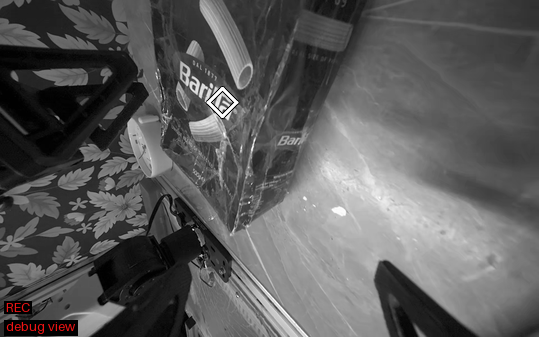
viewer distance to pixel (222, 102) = 13.2 cm
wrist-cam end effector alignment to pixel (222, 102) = left 4.0 cm and up 6.4 cm
